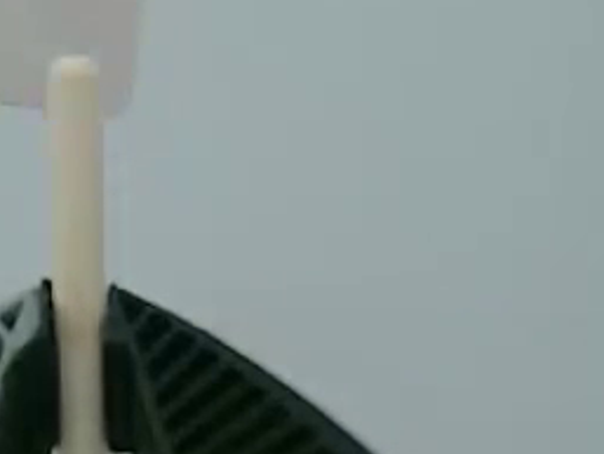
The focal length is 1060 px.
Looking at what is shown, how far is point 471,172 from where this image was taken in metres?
0.403

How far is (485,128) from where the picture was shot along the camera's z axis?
402 mm

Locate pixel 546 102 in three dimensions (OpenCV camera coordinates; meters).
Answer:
(0.091, -0.047, 0.408)

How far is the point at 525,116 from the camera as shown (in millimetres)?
406

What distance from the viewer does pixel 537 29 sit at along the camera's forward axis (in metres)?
0.401

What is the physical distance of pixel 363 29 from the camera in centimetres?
38.0

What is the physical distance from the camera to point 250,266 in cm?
37.9

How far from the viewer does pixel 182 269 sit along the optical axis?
1.212 feet

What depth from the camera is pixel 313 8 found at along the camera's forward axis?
373mm

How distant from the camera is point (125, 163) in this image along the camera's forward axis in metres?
0.357

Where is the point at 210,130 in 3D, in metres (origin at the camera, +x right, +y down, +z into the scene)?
(-0.032, -0.033, 0.368)

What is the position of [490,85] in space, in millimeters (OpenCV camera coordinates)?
(69, -52, 399)
